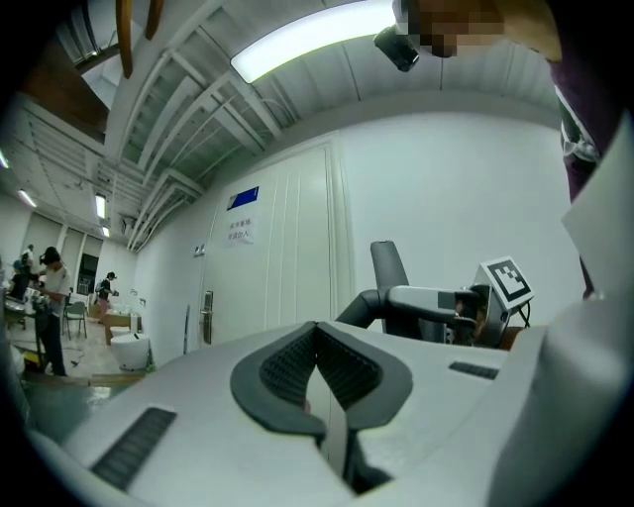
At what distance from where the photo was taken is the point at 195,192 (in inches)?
56.99

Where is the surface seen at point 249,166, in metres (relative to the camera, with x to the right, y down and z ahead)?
(-0.595, -0.756, 1.146)

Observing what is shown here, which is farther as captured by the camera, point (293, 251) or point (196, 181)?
point (196, 181)

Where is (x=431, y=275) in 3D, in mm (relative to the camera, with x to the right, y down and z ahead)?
(424, 86, 473)

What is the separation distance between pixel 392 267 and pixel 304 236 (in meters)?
0.526

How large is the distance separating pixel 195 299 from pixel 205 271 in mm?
285

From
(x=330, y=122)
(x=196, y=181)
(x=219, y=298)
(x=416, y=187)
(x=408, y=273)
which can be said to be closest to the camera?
(x=408, y=273)

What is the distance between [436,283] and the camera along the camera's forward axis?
1.506 feet

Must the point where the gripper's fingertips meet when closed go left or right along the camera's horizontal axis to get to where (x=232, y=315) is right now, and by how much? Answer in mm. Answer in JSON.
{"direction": "left", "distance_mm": 484}

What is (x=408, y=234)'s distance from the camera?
543mm

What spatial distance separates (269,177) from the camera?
0.941 m

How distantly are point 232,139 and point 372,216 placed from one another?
1524 mm

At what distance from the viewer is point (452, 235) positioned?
0.472 m

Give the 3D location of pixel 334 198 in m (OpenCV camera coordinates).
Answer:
(0.086, -0.267, 0.710)

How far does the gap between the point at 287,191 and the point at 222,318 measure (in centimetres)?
85.2

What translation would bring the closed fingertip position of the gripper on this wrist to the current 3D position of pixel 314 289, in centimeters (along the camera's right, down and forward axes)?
(-1.8, 10.4, 51.4)

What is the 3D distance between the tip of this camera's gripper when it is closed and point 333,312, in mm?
500

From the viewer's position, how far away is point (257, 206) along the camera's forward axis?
2.950 ft

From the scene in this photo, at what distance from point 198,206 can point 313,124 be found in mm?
1476

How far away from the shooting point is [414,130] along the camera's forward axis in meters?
0.640

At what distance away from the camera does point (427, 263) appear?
0.489m

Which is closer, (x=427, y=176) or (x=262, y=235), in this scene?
(x=427, y=176)

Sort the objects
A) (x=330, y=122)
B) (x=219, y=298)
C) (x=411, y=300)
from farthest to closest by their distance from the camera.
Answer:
(x=330, y=122) > (x=219, y=298) > (x=411, y=300)

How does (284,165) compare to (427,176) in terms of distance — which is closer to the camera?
(427,176)

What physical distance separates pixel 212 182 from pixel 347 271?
1797 millimetres

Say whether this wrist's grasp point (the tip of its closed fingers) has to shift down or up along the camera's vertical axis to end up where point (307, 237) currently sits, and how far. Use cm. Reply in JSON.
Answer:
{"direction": "up", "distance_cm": 12.7}

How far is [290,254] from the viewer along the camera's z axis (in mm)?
712
